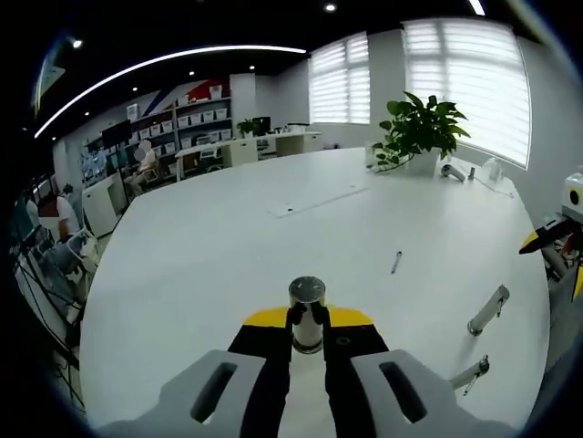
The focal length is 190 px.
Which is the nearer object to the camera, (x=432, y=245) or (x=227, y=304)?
(x=227, y=304)

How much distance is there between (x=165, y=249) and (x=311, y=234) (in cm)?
28.3

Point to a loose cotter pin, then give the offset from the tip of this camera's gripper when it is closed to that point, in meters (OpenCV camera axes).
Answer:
[397, 260], offset (0.138, -0.002, 0.150)

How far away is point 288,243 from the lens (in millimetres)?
317

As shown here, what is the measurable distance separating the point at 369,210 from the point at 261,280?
0.922 ft

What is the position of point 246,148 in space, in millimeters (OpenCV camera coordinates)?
(-837, -1076, 2556)

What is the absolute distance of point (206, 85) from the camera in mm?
3562

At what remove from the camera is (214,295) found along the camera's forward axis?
8.60 inches

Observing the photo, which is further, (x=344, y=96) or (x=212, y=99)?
(x=212, y=99)

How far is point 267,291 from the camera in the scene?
0.747 ft

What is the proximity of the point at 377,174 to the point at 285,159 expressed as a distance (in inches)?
18.80

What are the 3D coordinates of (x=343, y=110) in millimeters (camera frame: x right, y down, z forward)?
(711, -2018, 3019)

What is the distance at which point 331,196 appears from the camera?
48.2cm

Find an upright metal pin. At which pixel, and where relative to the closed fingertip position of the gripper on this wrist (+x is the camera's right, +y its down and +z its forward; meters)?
(308, 308), offset (-0.001, -0.013, -0.021)

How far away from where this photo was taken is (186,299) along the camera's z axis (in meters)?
0.207

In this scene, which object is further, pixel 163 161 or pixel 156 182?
pixel 163 161

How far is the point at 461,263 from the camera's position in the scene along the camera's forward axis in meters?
0.240

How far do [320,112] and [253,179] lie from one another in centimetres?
361.8

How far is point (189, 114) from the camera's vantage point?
352.6cm
